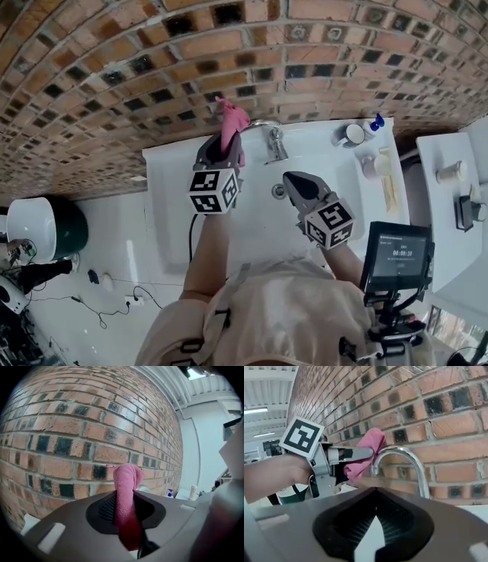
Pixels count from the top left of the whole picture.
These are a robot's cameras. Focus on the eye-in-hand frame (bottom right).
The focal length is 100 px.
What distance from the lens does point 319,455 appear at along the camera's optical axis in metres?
0.17

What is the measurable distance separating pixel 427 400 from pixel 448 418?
0.229 feet

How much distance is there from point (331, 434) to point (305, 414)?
67.1cm

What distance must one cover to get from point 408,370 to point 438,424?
0.18 m

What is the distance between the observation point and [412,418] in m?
0.23

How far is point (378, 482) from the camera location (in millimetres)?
423

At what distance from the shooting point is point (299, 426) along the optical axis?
0.15 metres

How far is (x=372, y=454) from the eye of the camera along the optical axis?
0.770ft

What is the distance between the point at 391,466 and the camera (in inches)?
13.57

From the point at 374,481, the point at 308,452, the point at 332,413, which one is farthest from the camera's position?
the point at 332,413

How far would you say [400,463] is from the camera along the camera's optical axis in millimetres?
313

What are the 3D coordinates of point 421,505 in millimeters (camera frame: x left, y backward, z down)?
(-42, -71, 35)

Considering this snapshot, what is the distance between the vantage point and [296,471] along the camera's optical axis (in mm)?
168

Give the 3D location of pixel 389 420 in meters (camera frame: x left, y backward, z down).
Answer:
(-0.075, -0.283, -0.138)

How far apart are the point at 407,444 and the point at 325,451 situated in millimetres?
222

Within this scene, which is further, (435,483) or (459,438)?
(435,483)

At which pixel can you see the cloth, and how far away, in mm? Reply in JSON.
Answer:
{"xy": [374, 438], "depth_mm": 231}

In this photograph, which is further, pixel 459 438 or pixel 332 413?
pixel 332 413

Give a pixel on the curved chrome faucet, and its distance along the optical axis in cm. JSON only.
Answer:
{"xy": [421, 477], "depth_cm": 20.2}
